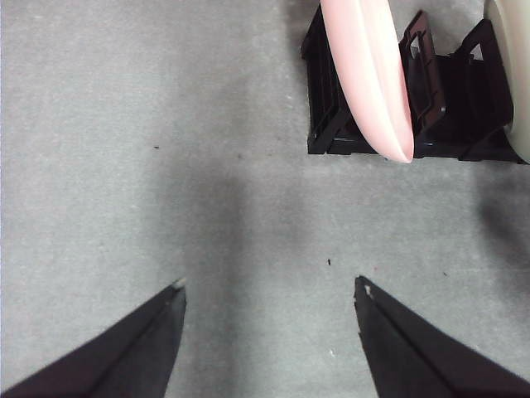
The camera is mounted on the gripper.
- lateral correction for the pink plate at pixel column 368, row 75: right
- the pink plate at pixel column 368, row 75 vertical offset from gripper line, gripper frame (cm; positive means up): 6.1
- gripper advance to level with the pink plate at pixel column 368, row 75 (cm): 14.2
